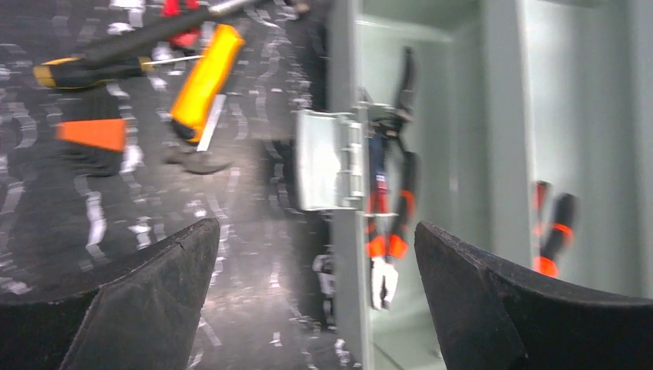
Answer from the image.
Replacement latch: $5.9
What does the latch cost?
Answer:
$5.9
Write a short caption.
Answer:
A gripper hovers over a tabletop strewn with hand tools beside a toolbox.
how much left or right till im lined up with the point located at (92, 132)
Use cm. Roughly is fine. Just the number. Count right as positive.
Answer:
-21
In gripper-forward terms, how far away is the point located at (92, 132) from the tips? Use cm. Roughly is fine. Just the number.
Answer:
15
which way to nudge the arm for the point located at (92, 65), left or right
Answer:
left
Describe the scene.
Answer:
Several hand tools with black, yellow, orange and red parts lie on a dark, white-veined surface. To the right is an open pale grey-green toolbox with more tools inside. Two dark gripper fingers reach in from the bottom of the view.
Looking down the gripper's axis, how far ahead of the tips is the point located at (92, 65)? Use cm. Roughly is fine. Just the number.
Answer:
19
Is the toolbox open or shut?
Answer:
Open
